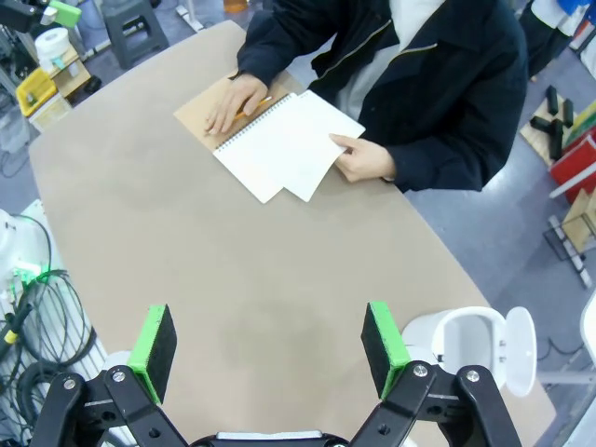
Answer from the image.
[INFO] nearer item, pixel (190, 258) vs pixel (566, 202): Pixel (190, 258)
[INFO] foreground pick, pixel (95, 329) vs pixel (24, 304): Pixel (95, 329)
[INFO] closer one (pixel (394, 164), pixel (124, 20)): Pixel (394, 164)
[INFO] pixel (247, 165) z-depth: 60.4 cm
